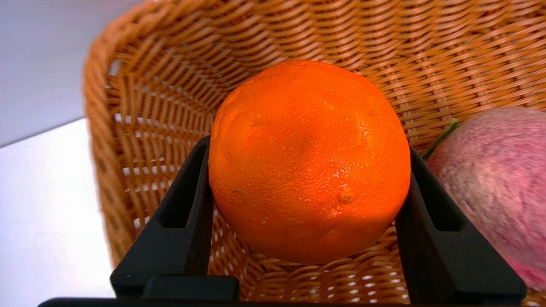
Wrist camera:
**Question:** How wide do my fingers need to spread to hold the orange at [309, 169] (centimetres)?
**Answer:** about 6.1 centimetres

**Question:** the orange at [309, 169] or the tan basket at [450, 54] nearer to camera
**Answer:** the orange

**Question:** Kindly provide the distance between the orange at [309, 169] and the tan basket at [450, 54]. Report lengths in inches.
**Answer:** about 6.5 inches

